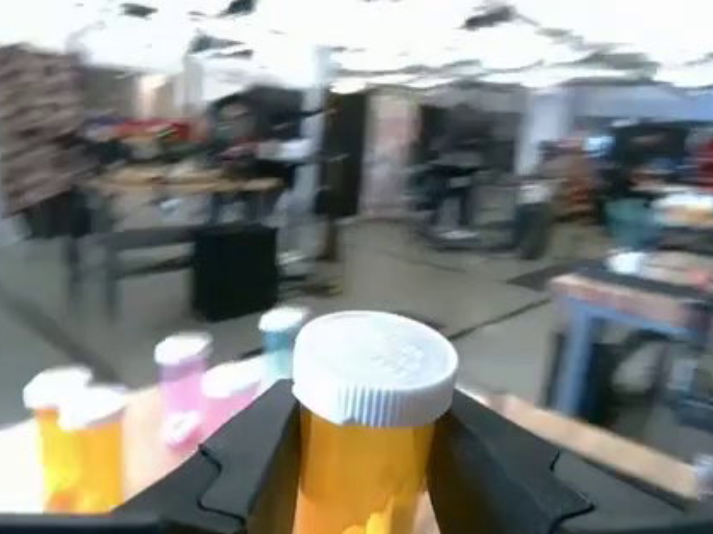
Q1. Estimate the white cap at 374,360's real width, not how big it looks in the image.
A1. approx. 26 mm

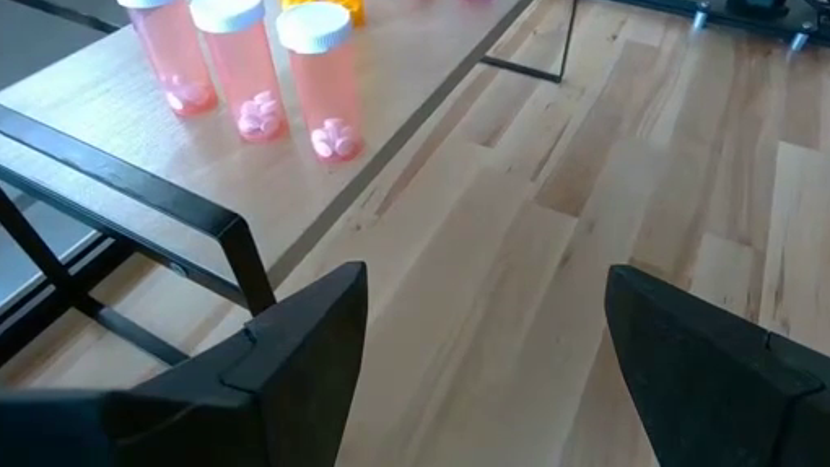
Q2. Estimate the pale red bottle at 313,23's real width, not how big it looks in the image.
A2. approx. 23 mm

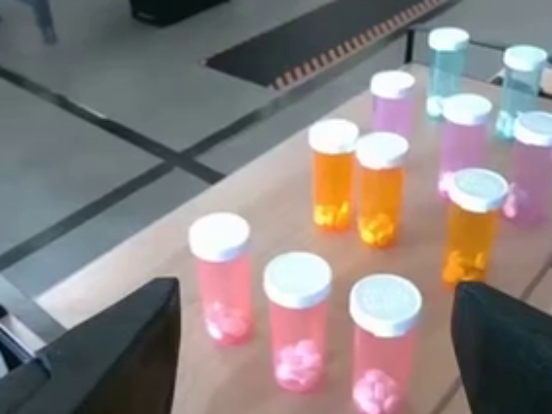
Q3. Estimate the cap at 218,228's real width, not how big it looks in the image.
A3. approx. 25 mm

